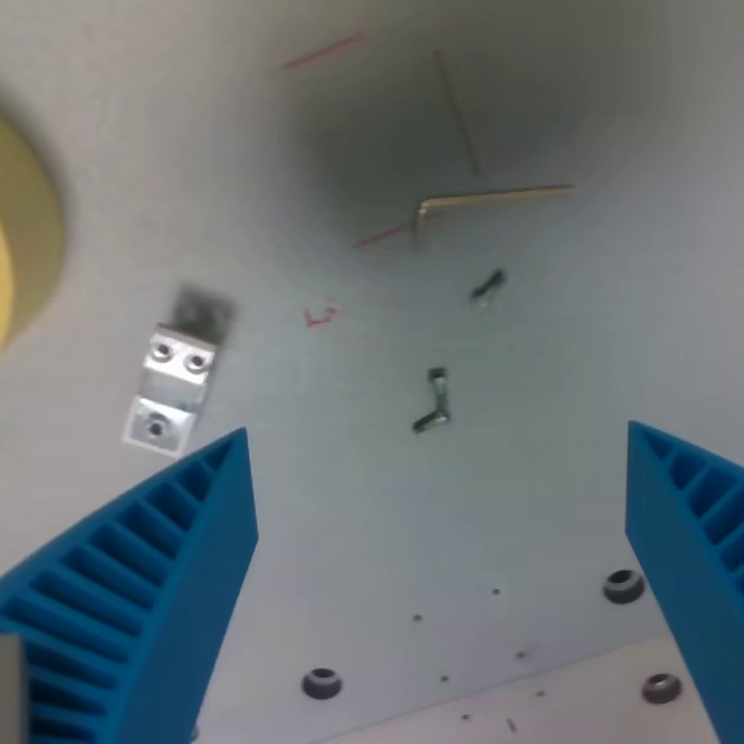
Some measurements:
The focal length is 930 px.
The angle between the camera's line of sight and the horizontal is 66°.
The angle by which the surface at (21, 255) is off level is 87°.
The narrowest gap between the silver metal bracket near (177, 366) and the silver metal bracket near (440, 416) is 0.080 m.
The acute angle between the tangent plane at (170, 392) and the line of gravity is 76°.
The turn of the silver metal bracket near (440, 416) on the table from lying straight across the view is 76°.
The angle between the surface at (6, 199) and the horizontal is 88°.
